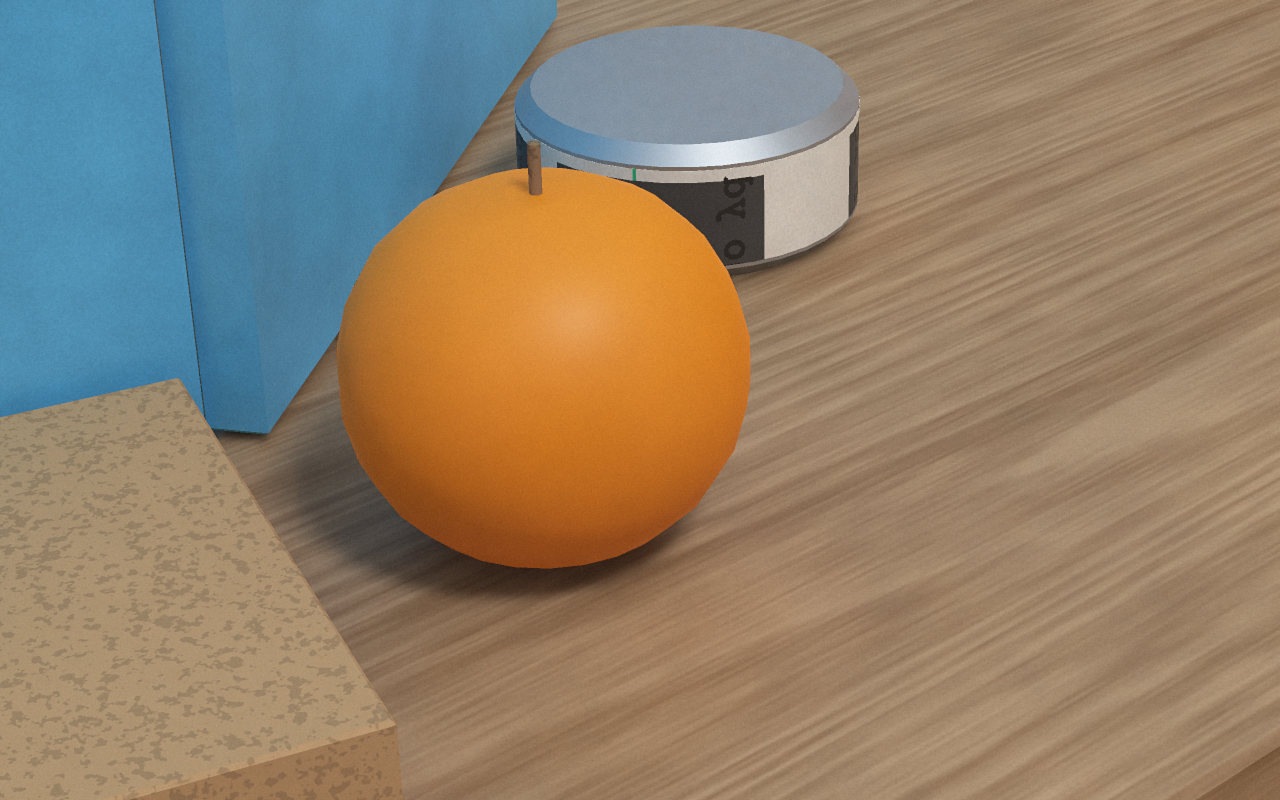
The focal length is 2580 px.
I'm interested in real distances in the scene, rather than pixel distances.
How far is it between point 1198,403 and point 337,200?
196 mm

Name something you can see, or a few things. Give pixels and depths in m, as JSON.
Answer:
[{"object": "can", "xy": [707, 132], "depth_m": 0.605}]

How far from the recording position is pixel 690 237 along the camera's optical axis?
488mm

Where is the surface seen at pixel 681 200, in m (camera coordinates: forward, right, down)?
(0.602, 0.010, -0.047)

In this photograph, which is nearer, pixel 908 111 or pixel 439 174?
pixel 439 174

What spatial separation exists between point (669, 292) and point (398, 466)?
2.35 inches

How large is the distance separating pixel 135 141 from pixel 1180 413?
0.227 m

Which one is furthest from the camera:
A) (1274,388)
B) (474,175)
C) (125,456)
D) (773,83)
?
(474,175)

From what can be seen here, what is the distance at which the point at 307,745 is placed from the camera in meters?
0.423

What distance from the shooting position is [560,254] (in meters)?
0.469

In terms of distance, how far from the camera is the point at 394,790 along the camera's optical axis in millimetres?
434

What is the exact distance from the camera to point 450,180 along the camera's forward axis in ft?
2.200

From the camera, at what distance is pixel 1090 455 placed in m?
0.540

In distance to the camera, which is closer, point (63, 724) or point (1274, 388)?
point (63, 724)

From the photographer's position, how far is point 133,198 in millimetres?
519

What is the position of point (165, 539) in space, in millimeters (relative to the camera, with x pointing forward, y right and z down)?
(479, -88, 26)

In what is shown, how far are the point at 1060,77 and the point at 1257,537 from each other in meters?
0.242

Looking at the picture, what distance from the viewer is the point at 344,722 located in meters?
0.427
